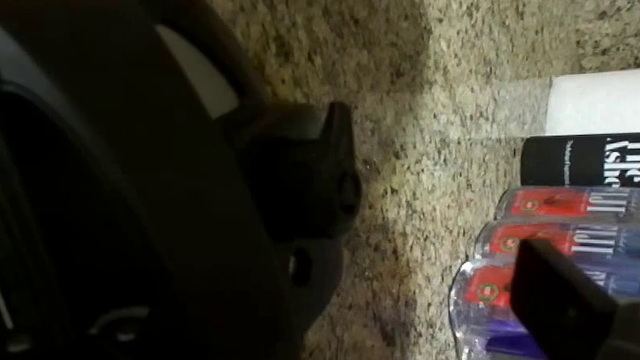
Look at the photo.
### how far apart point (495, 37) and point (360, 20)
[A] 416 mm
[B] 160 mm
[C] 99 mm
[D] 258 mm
D

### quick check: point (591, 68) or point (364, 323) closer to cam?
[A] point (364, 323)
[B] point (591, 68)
A

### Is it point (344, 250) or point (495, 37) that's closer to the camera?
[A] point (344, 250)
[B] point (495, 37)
A

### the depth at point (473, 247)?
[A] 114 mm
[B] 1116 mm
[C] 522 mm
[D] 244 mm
C

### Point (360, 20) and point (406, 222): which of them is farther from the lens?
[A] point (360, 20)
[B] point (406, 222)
B

